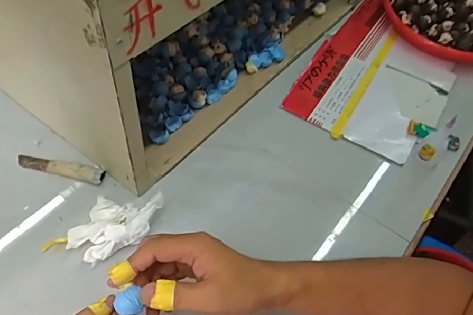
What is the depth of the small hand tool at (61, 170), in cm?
54.9
